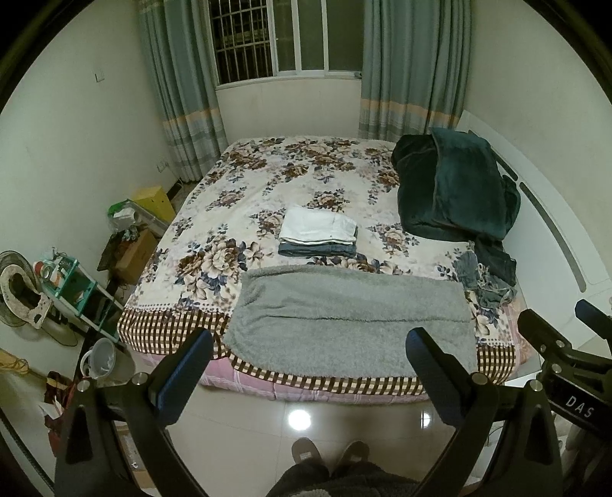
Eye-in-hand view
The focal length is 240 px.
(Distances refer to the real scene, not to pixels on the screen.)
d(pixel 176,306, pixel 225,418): 63.8 cm.
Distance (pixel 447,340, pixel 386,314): 25.4 cm.
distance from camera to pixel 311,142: 164.7 cm.
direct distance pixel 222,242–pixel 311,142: 111.5 cm.
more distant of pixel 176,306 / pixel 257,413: Pixel 257,413.
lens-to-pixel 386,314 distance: 75.6 cm.
